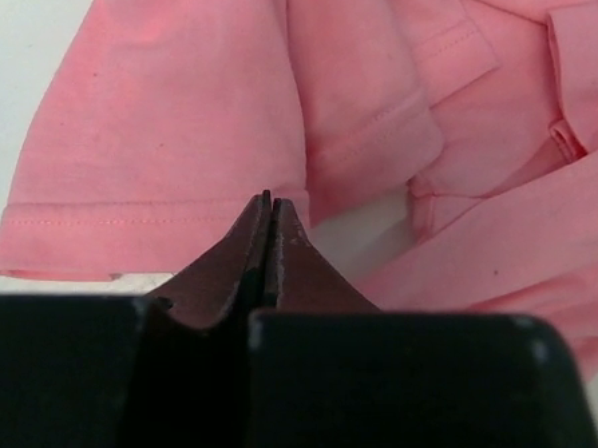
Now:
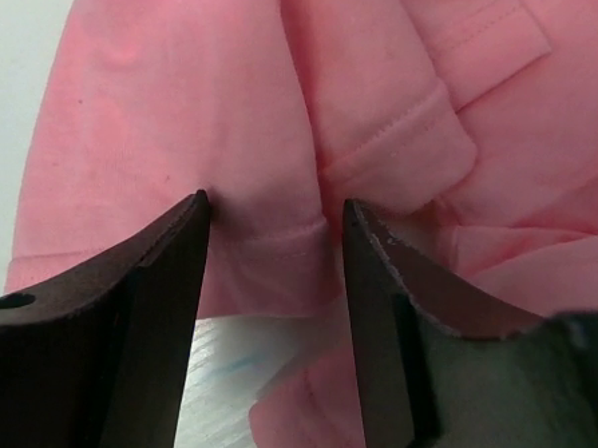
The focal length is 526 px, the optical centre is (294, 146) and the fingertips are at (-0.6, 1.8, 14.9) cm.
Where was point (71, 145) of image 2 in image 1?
[80, 110]
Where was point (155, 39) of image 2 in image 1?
[176, 26]
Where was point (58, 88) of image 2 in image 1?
[75, 60]
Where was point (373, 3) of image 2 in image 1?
[378, 16]
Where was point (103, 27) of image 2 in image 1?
[129, 12]
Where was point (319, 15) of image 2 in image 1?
[334, 22]
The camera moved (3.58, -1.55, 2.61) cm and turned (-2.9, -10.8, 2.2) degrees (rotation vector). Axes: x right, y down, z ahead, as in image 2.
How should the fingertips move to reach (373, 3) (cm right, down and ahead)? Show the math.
Match in image 1: (378, 16)
Lens distortion: small
Corrected for the turn = (378, 16) rotated by (2.9, 10.8, -2.2) degrees = (480, -25)
Shift in x = 480 - 373 = 107 px
Pixels from centre = 480 - 294 = 186 px
Depth = (focal length · move right - pixels from centre · move ahead) / shift = (526 · 3.58 - 186 · 2.61) / 107 = (1883.08 - 485.46) / 107 = 1397.62 / 107 = 13.1 cm
Right of the camera = (x - centre x) · depth / focal length = (373 - 294) · 13.1 / 526 = 2.0 cm
Down from the camera = (y - centre y) · depth / focal length = (3 - 146) · 13.1 / 526 = -3.6 cm
Offset = (right, down, depth) - fingertips = (2.0, -3.6, 13.1) - (-0.6, 1.8, 14.9) = (2.6, -5.4, -1.8) cm
Between the fingers? no
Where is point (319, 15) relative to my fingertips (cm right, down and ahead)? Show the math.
Match in image 1: (334, 22)
Lens distortion: small
Corrected for the turn = (334, 22) rotated by (2.9, 10.8, -2.2) degrees = (432, -15)
Shift in x = 432 - 319 = 113 px
Pixels from centre = 432 - 294 = 138 px
Depth = (focal length · move right - pixels from centre · move ahead) / shift = (526 · 3.58 - 138 · 2.61) / 113 = (1883.08 - 360.18) / 113 = 1522.9 / 113 = 13.5 cm
Right of the camera = (x - centre x) · depth / focal length = (319 - 294) · 13.5 / 526 = 0.6 cm
Down from the camera = (y - centre y) · depth / focal length = (15 - 146) · 13.5 / 526 = -3.4 cm
Offset = (right, down, depth) - fingertips = (0.6, -3.4, 13.5) - (-0.6, 1.8, 14.9) = (1.2, -5.2, -1.4) cm
Between the fingers? no
